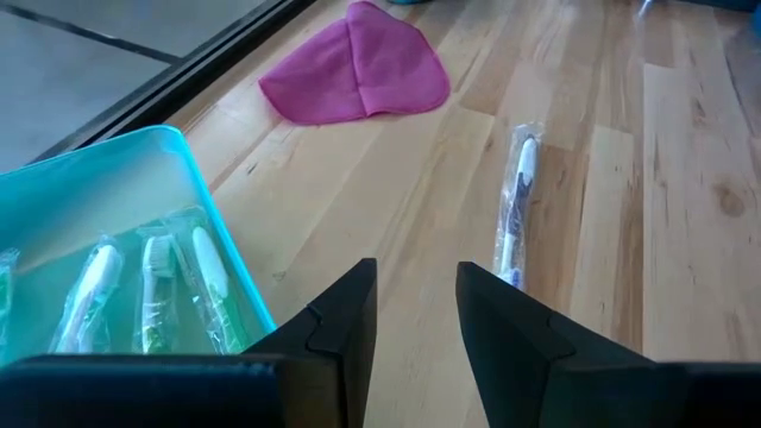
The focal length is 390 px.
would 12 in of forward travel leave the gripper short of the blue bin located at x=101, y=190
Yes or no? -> no
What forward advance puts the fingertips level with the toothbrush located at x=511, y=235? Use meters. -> 0.160
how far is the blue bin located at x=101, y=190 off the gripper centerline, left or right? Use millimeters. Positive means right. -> -198
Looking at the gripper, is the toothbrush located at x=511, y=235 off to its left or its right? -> right
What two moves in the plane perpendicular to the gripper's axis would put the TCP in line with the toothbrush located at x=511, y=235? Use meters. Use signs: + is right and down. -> [0.082, 0.052]
